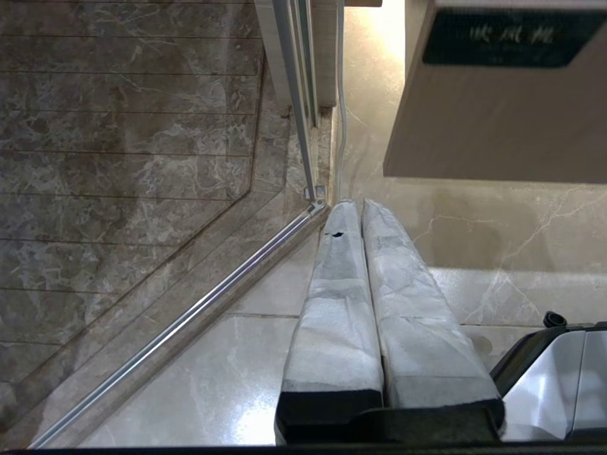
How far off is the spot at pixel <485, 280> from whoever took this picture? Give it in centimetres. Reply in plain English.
It's roughly 62.9 cm from the lens.
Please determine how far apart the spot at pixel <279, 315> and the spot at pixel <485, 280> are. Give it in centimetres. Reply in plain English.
It comes to 32.5 cm.
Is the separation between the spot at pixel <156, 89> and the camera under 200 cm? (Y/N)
Y
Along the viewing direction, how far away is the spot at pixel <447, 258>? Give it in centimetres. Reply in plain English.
The camera is 64.2 cm from the spot at pixel <447, 258>.
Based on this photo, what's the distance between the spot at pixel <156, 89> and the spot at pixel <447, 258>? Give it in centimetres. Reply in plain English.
roughly 57.4 cm
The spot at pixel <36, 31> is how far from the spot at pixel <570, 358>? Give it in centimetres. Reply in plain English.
approx 98.4 cm
